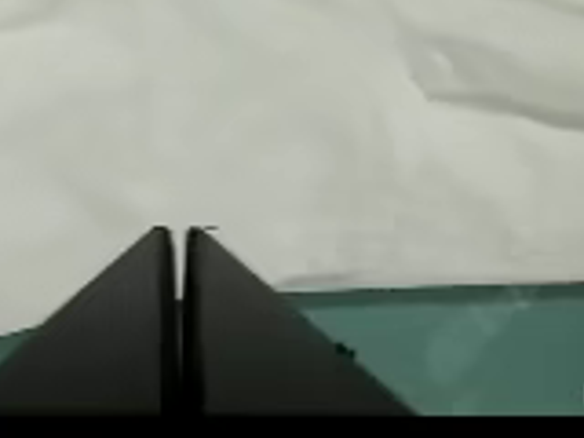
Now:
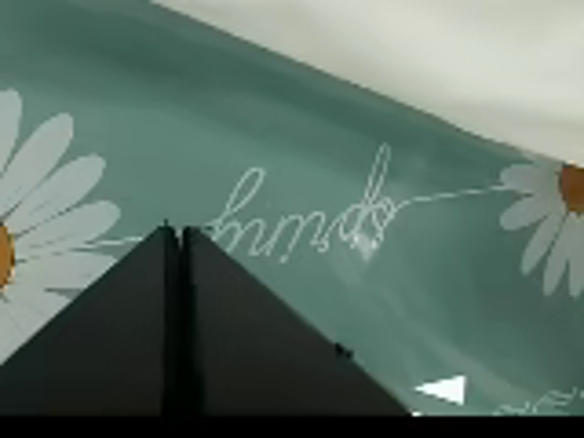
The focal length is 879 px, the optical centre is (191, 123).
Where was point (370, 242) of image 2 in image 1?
out of view
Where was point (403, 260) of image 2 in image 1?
out of view
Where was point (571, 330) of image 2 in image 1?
out of view
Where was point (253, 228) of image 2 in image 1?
out of view
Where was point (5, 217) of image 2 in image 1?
out of view
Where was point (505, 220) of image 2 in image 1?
out of view
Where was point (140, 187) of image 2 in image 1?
out of view
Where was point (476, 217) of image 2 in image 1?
out of view
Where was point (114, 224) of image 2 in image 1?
out of view
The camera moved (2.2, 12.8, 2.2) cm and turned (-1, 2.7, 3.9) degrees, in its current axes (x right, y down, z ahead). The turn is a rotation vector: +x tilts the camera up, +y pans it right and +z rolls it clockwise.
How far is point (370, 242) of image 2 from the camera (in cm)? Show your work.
Match in image 1: out of view, so can't triangulate
Estimated depth ≈ 37.9 cm
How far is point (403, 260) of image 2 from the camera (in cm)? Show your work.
Match in image 1: out of view, so can't triangulate
Estimated depth ≈ 38.9 cm
